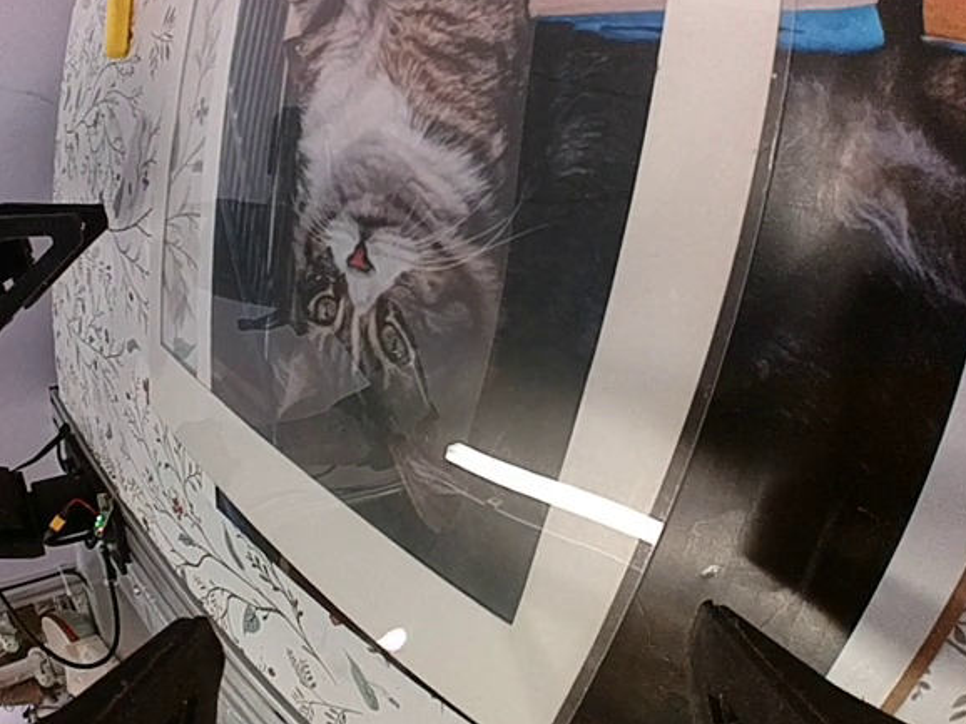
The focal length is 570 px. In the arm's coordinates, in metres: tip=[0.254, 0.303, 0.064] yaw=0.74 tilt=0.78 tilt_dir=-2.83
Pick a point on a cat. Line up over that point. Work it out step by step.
Cat: at (410, 54)
Where the gripper would land: (596, 545)
Error right in the picture ≈ -0.057 m
Error up in the picture ≈ 0.133 m
Picture right, in the arm's axes = (cos(yaw), sin(yaw)) = (cos(0.74), sin(0.74)) = (0.738, 0.674)
Picture up, in the arm's axes = (-sin(yaw), cos(yaw)) = (-0.674, 0.738)
Move = error right × picture right + error up × picture up = -0.057 × (0.738, 0.674) + 0.133 × (-0.674, 0.738) = (-0.132, 0.060) m
Goal = tip + move = (0.254, 0.303) + (-0.132, 0.060) = (0.122, 0.363) m
Length of the move = √((-0.132)² + 0.060²) = 0.145 m
Lined up already (within 0.02 m)? 0.145 ≥ 0.02, so no
